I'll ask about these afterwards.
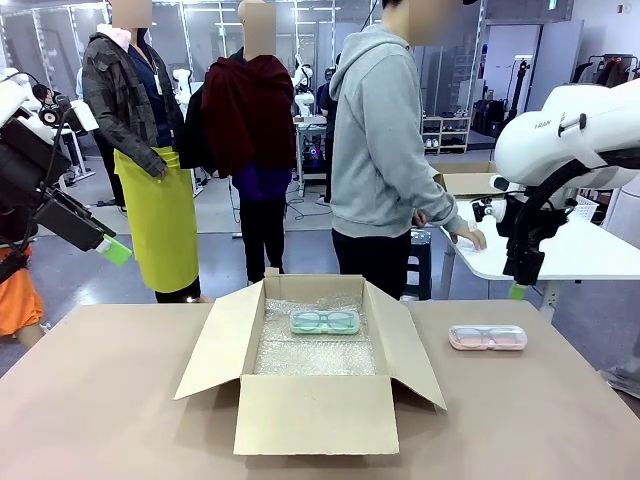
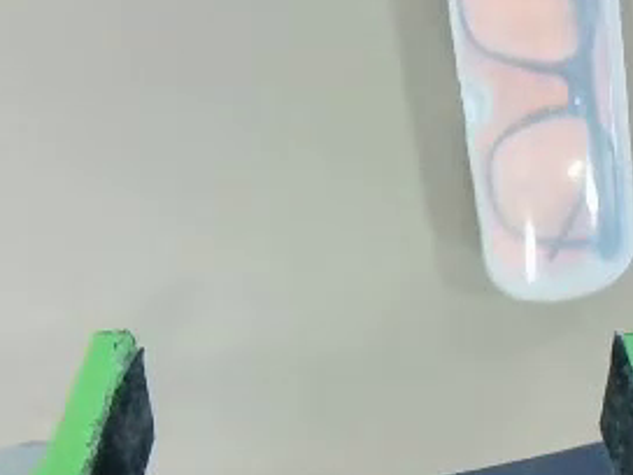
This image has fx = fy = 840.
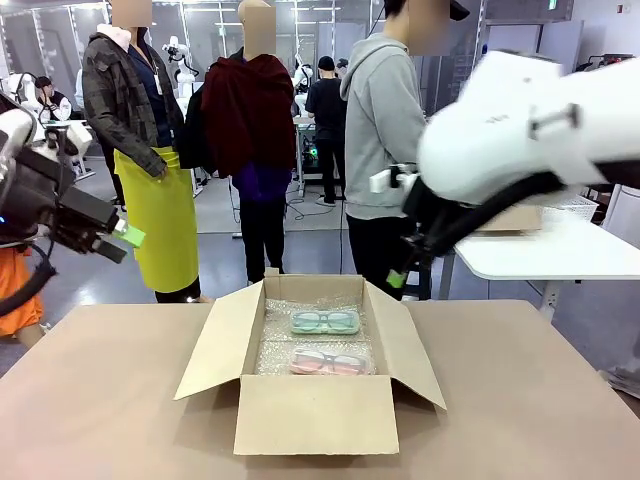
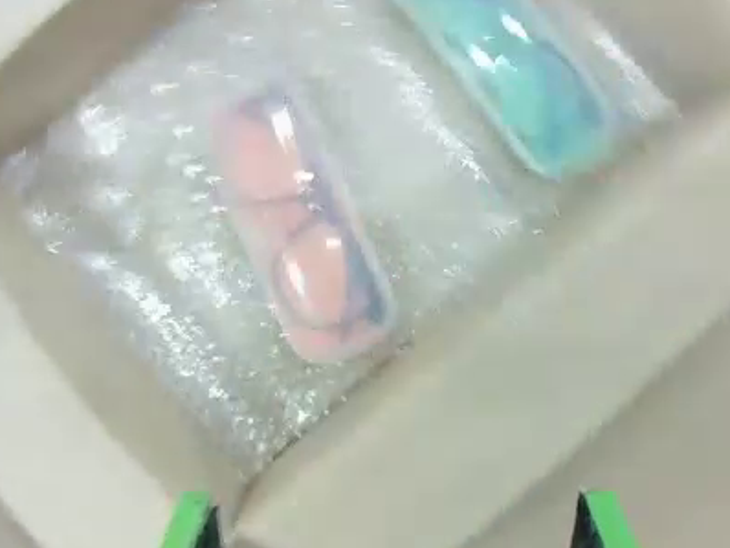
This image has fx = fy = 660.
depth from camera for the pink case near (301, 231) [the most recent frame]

Relative to the camera, the pink case near (301, 231) sits at a depth of 37.5 cm.

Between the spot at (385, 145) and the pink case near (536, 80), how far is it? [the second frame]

The straight-line distance between the pink case near (536, 80) and the spot at (385, 145) is 6.3 cm.

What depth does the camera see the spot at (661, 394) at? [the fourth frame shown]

Relative to the camera, the spot at (661, 394) sits at a depth of 38.2 cm.

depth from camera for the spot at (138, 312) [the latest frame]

The distance between the lens and the spot at (138, 312) is 36.9 cm.

